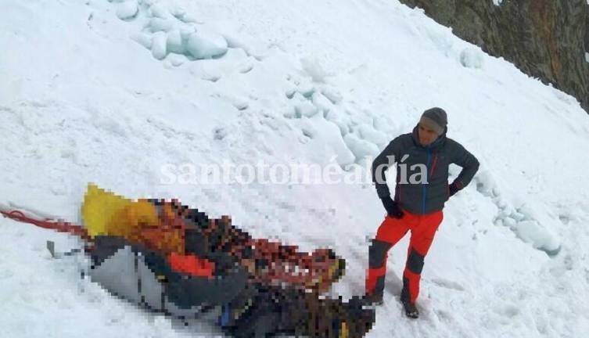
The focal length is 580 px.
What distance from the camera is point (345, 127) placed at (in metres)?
5.86

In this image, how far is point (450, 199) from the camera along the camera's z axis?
564 centimetres

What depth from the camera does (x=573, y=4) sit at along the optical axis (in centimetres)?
1548

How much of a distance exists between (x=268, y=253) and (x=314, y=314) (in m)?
0.75

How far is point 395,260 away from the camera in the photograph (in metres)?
4.81

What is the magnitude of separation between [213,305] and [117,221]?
0.95 metres

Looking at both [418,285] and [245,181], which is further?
[245,181]

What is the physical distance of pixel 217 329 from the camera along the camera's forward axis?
3479 millimetres

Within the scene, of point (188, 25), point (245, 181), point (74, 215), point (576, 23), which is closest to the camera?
point (74, 215)

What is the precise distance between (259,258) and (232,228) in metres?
0.33

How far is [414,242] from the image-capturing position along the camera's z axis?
4.25 m

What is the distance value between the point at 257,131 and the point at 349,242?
1.41 metres

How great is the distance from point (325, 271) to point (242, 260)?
0.66 m

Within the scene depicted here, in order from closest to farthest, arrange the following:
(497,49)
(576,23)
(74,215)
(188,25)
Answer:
(74,215), (188,25), (497,49), (576,23)

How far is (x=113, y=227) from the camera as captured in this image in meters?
3.87

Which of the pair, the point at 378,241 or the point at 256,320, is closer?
the point at 256,320

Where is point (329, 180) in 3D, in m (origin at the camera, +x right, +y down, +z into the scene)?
(0.33, 0.10, 5.41)

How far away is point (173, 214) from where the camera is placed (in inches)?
158

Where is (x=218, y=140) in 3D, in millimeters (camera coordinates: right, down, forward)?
(-696, -262, 5367)

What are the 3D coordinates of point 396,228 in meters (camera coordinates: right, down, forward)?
(0.74, 0.43, 4.21)

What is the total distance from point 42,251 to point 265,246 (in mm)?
1498

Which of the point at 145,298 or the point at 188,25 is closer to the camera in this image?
the point at 145,298

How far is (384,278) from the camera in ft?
14.1
